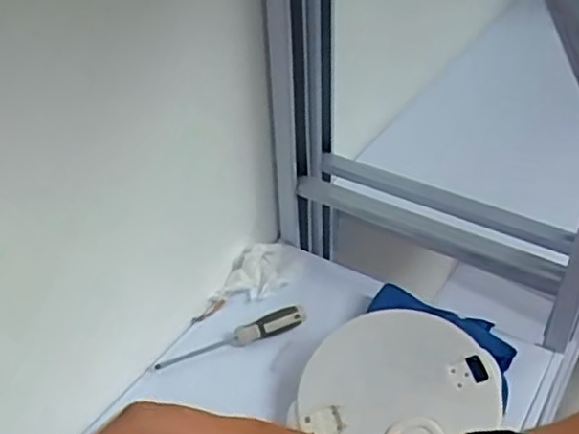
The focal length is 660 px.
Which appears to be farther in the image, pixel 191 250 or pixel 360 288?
pixel 191 250

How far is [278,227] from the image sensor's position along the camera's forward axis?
97.9 centimetres

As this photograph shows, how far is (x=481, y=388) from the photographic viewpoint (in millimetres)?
669

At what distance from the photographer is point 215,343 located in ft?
2.651

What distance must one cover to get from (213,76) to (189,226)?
0.238 meters

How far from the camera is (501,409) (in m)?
0.672

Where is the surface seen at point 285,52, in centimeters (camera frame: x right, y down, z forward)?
(-0.5, -20.7, 82.3)

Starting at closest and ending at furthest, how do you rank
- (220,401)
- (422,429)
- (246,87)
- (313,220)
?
1. (422,429)
2. (220,401)
3. (246,87)
4. (313,220)

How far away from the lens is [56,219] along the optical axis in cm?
94.5

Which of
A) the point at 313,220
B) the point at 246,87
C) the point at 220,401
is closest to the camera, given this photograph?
the point at 220,401

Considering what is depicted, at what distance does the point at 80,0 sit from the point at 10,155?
23.4 cm

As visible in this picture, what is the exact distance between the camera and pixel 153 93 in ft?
2.938

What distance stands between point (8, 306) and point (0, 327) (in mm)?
31

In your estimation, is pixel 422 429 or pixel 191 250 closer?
pixel 422 429

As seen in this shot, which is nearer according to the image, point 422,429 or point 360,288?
point 422,429

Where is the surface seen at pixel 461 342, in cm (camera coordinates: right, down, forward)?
(18.5, 13.5, 69.9)

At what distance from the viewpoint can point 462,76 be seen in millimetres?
1288

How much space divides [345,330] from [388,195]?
9.92 inches

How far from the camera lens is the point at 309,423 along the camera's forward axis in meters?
0.676

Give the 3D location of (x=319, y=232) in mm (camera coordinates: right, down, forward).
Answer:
(44, 24, 978)

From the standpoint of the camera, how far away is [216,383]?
2.470 ft

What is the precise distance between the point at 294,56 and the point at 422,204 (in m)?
0.257

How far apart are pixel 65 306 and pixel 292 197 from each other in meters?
0.374
